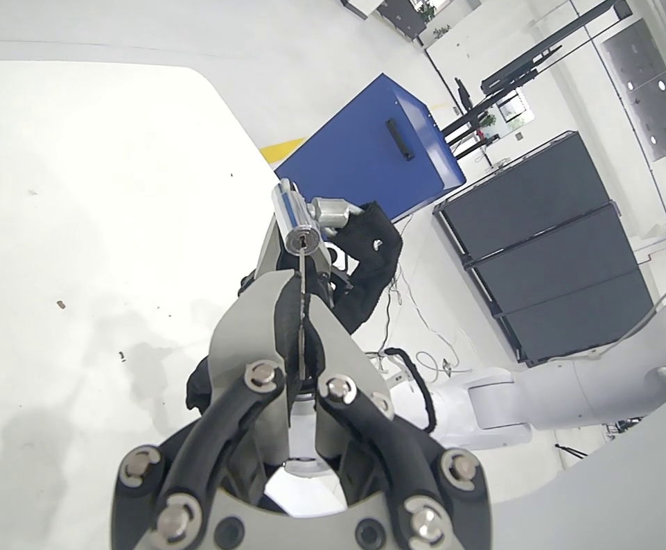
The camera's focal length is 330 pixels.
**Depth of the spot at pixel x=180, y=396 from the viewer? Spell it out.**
thirty-seven centimetres

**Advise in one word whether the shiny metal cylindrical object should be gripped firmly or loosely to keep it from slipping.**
Firmly

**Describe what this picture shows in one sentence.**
A robot gripper with grey and black fingers is beside a white table, with a shiny metal cylindrical object and a black robotic hand just beyond its fingertips, and a blue cabinet and dark grey panels in the background.

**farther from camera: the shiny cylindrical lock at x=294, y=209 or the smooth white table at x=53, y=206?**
the smooth white table

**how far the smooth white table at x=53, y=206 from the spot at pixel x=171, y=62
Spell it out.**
one hundred seventy-three centimetres

